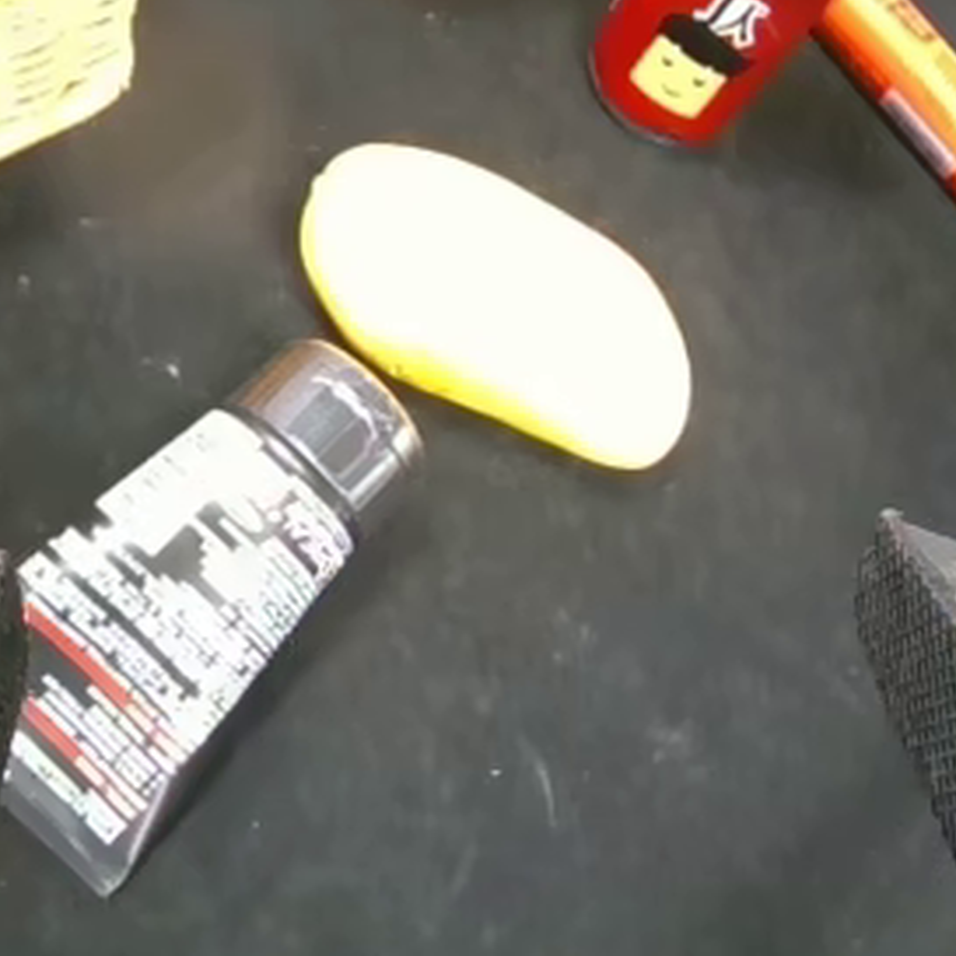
Quick question, how long is the tube at (173, 586)?
Answer:
5 in
How far should the jaws open to grab the tube at (173, 586)?
Answer:
2 in
Can you tell how far the tube at (173, 586) is from the camera?
Answer:
10 in
